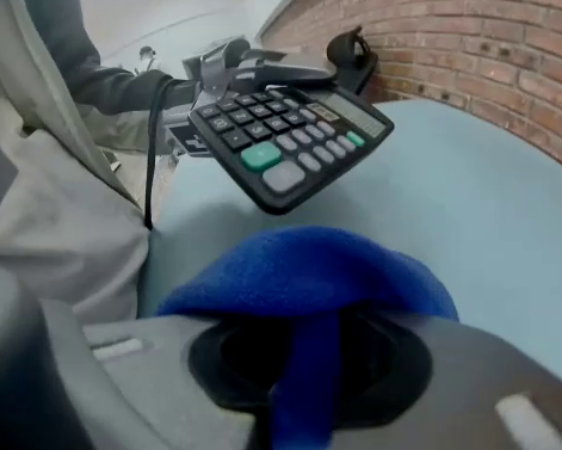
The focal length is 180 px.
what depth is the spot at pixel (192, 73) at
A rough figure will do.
168 mm

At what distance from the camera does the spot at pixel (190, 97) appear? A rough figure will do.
166 mm

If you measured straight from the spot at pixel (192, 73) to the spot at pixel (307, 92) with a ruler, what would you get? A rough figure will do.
146 mm

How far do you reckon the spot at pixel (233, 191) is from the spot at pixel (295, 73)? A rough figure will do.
196 mm

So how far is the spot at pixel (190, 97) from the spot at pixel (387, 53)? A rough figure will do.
826 mm

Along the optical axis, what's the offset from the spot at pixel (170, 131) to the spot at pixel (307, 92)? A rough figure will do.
-29 mm

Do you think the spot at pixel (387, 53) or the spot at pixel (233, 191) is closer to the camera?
The spot at pixel (233, 191)

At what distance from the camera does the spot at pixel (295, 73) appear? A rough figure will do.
142 mm

